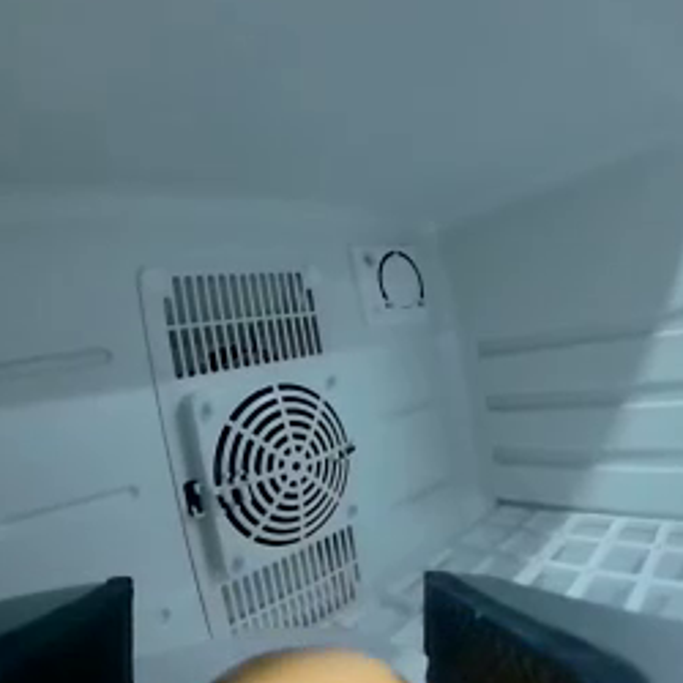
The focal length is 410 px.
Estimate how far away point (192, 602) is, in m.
0.178
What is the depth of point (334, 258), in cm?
24.7
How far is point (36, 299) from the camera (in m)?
0.154
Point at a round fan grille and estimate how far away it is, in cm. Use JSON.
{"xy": [282, 457], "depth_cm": 20.2}
